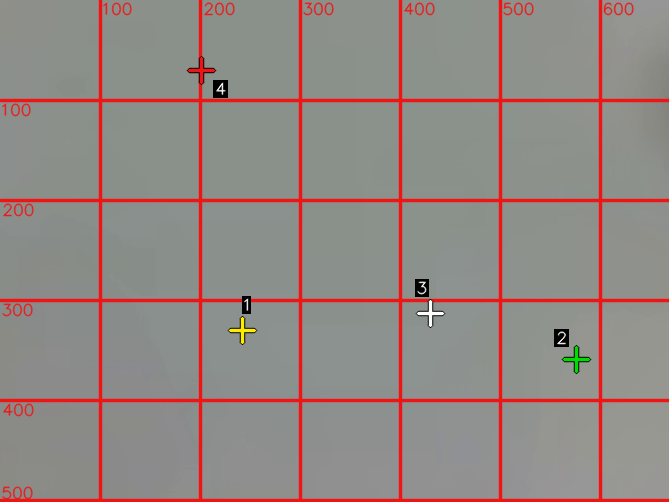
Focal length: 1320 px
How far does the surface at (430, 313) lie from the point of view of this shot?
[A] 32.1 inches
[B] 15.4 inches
B
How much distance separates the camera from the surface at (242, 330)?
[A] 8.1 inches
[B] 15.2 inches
B
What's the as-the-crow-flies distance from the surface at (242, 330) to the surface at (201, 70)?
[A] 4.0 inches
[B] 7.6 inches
A
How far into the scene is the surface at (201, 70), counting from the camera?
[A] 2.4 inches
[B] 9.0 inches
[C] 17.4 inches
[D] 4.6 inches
C
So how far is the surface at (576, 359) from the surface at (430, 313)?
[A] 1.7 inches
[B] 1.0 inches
A
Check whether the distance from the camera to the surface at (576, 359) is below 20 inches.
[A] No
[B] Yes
B
